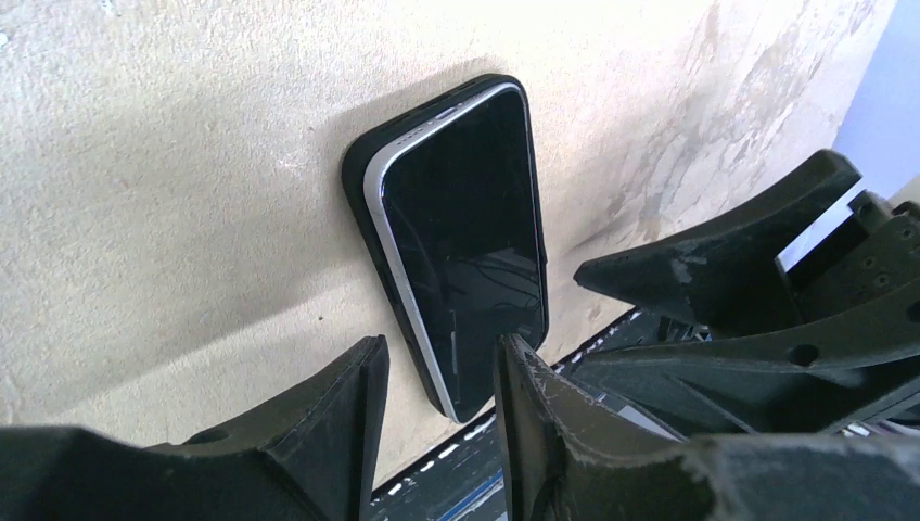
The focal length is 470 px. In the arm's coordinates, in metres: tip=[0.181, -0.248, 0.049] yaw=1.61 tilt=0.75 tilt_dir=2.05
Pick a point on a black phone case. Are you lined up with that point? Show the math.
Black phone case: pixel (384, 132)
Where the gripper would land, going straight down: (387, 298)
Error right in the picture ≈ 0.005 m
Error up in the picture ≈ 0.059 m
Picture right, in the arm's axes = (cos(yaw), sin(yaw)) = (cos(1.61), sin(1.61)) = (-0.039, 0.999)
Picture up, in the arm's axes = (-sin(yaw), cos(yaw)) = (-0.999, -0.039)
Move = error right × picture right + error up × picture up = 0.005 × (-0.039, 0.999) + 0.059 × (-0.999, -0.039) = (-0.059, 0.003) m
Target = tip + move = (0.181, -0.248) + (-0.059, 0.003) = (0.122, -0.245) m
Length of the move = √((-0.059)² + 0.003²) = 0.059 m
Lined up (within 0.02 m)? 0.059 ≥ 0.02, so no
